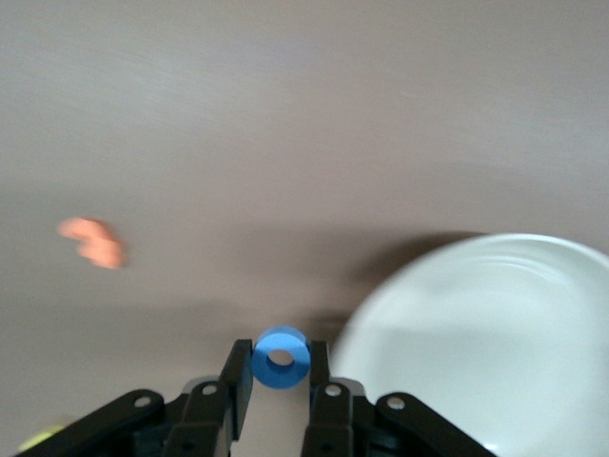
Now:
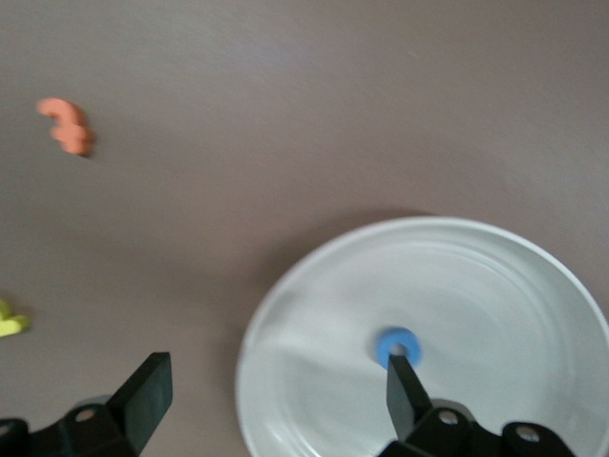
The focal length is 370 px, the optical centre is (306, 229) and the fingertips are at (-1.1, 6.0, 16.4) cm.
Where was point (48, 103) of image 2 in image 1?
[70, 225]
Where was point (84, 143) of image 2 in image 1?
[119, 255]
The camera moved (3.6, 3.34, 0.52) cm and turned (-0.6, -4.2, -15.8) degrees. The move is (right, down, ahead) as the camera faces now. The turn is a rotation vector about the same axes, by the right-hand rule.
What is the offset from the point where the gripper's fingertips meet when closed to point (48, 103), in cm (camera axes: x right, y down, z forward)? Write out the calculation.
In image 1: (70, 225)
Lens distortion: small
Without the rotation = (70, 225) rotated by (0.6, 4.2, 15.8) degrees = (116, 164)
Shift in x = 116 - 48 = 68 px
Pixels from centre = 116 - 306 = -190 px
Depth = (focal length * move right - pixels from centre * move ahead) / shift = (370 * 3.6 - (-190) * 0.52) / 68 = (1332 - (-98.8)) / 68 = 1430.8 / 68 = 21.0 cm
Right of the camera ~ -14.9 cm
Down from the camera ~ -7.3 cm
Offset = (right, down, depth) - fingertips = (-14.9, -7.3, 21.0) - (-1.1, 6.0, 16.4) = (-13.8, -13.3, 4.6) cm
Between the fingers? no
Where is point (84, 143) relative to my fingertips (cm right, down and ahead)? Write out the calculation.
In image 1: (119, 255)
Lens distortion: small
Without the rotation = (119, 255) rotated by (0.6, 4.2, 15.8) degrees = (152, 204)
Shift in x = 152 - 84 = 68 px
Pixels from centre = 152 - 306 = -154 px
Depth = (focal length * move right - pixels from centre * move ahead) / shift = (370 * 3.6 - (-154) * 0.52) / 68 = (1332 - (-80.08)) / 68 = 1412.08 / 68 = 20.8 cm
Right of the camera ~ -12.7 cm
Down from the camera ~ -4.9 cm
Offset = (right, down, depth) - fingertips = (-12.7, -4.9, 20.8) - (-1.1, 6.0, 16.4) = (-11.6, -10.9, 4.4) cm
Between the fingers? no
